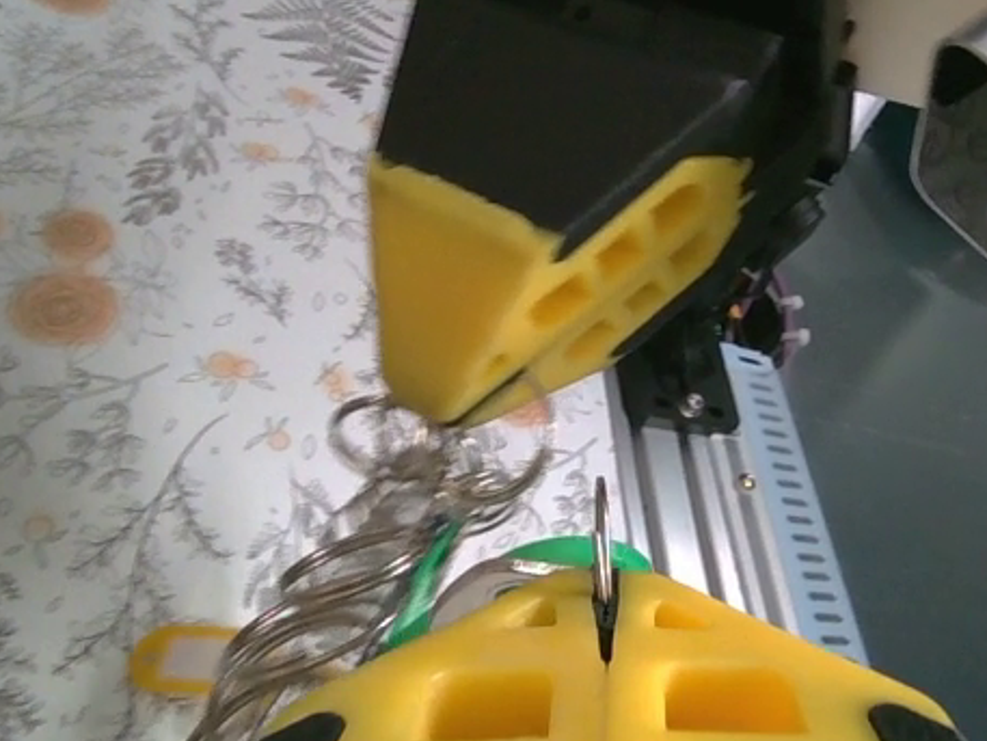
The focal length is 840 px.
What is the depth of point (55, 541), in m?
0.29
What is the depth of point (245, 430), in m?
0.35
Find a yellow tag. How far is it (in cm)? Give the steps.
Pixel: (173, 662)
Opposite edges: (183, 625), (183, 696)
Size in pixels = 696 − 625 = 71 px
Physical size ≈ 2.3 cm
Distance from the camera = focal length × physical size ÷ size in pixels = 840 × 2.3 ÷ 71 = 27.2 cm
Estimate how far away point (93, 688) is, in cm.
26.9
